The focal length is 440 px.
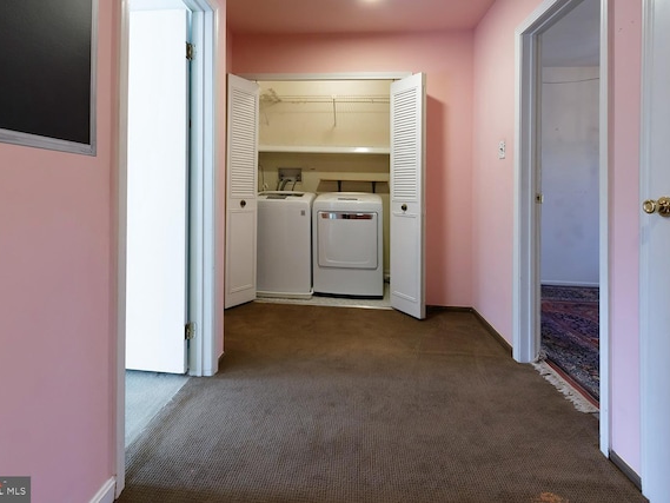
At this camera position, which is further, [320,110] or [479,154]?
[320,110]

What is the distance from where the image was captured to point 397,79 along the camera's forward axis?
3877 millimetres

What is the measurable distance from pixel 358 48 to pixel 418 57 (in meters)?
0.53

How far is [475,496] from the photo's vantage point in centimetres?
139

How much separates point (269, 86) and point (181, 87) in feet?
10.0

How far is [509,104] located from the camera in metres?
2.84

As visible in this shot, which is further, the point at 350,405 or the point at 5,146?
the point at 350,405

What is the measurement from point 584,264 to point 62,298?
5.21 meters

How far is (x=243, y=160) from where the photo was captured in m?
3.91

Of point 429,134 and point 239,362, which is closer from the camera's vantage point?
point 239,362

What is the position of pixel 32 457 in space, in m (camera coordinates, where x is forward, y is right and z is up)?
(1.00, -0.70, -0.48)

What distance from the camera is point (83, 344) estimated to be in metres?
1.17

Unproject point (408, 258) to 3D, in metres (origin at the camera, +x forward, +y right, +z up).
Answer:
(3.70, 0.61, -0.06)

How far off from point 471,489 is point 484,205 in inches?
94.8

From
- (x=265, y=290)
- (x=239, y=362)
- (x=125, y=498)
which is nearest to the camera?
(x=125, y=498)

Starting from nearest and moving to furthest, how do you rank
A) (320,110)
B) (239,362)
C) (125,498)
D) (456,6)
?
(125,498) → (239,362) → (456,6) → (320,110)

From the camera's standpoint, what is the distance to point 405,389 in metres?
2.23

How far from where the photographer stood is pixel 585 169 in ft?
16.0

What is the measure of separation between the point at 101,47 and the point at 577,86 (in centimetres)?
504

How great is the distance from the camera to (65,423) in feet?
3.63

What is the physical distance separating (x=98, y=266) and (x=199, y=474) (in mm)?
782

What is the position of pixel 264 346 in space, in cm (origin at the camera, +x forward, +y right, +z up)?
(287, -46, -63)

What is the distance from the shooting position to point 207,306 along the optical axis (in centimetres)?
231
